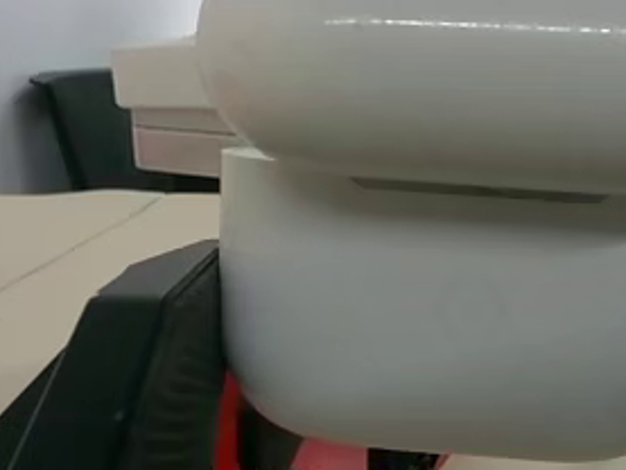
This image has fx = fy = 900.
Query: Give me the depth of the spot at pixel (349, 281).
(a) 0.08 m (b) 0.05 m (c) 0.03 m
Result: a
Query: Give me the depth of the spot at pixel (378, 321).
(a) 0.05 m (b) 0.08 m
Result: b
Query: Give me the depth of the spot at pixel (326, 157).
(a) 0.08 m (b) 0.02 m (c) 0.04 m (d) 0.01 m
Result: a
Query: Give me the depth of the spot at pixel (308, 263).
(a) 0.14 m (b) 0.09 m
Result: b
Query: Give me the depth of the spot at pixel (170, 369).
(a) 0.15 m (b) 0.08 m
Result: b
